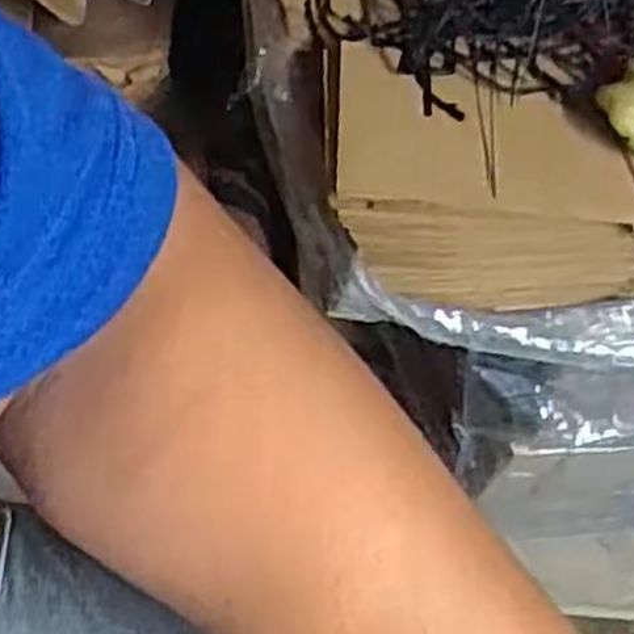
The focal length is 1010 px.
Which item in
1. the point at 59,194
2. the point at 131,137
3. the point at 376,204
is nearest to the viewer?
the point at 59,194

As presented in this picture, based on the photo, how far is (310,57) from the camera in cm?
44.7

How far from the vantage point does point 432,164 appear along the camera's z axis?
0.41 metres

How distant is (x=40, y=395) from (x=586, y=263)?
25.4 centimetres

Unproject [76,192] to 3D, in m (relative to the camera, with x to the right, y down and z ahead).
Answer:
(-0.050, -0.026, 0.206)

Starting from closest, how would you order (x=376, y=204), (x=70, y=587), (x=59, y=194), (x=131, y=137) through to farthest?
(x=59, y=194), (x=131, y=137), (x=70, y=587), (x=376, y=204)

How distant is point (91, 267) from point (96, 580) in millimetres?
164

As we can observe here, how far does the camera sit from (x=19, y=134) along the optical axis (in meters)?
0.19

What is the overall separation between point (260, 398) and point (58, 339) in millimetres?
46

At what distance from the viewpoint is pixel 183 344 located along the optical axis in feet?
0.72

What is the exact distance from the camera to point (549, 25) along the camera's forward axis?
427 millimetres

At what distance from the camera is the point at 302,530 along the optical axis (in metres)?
0.23

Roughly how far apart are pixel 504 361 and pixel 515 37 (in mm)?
140

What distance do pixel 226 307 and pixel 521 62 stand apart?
0.25 m

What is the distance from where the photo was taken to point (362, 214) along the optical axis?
400 millimetres

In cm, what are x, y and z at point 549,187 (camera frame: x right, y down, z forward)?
(9.4, -5.3, 40.5)

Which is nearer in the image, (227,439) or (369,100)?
(227,439)

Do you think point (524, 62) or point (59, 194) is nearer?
point (59, 194)

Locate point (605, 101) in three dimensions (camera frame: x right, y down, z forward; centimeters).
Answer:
(11.8, -8.8, 40.7)

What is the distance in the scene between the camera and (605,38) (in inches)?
16.92

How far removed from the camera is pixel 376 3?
440 mm

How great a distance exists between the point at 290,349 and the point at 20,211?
2.71 inches

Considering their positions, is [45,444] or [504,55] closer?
[45,444]
